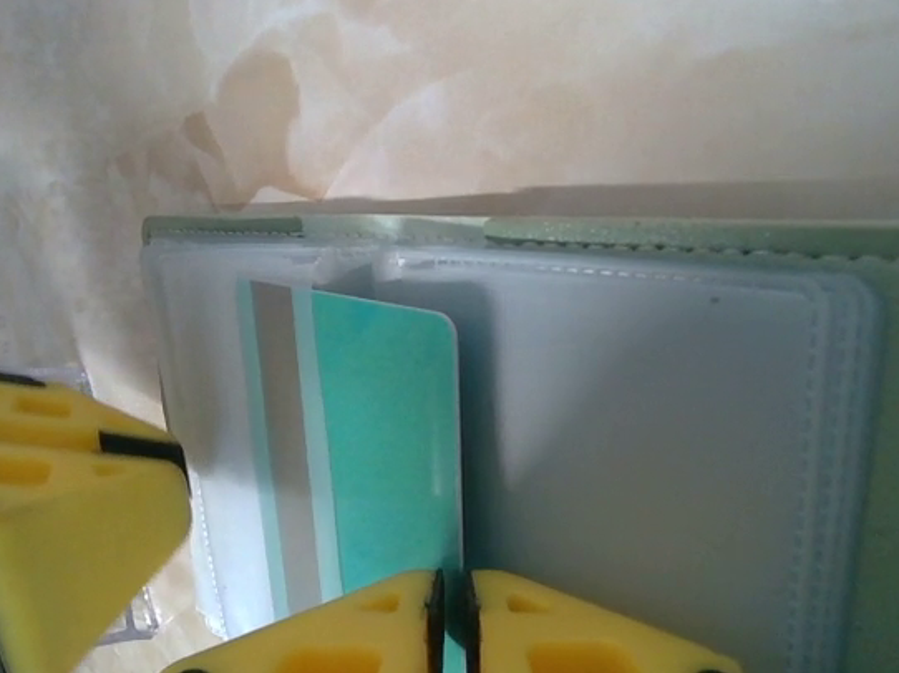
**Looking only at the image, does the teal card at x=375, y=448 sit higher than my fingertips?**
Yes.

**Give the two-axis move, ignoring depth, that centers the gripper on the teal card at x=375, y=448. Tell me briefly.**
Move 0.012 m left and 0.015 m up.

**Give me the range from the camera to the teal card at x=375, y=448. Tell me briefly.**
Its depth is about 0.101 m.

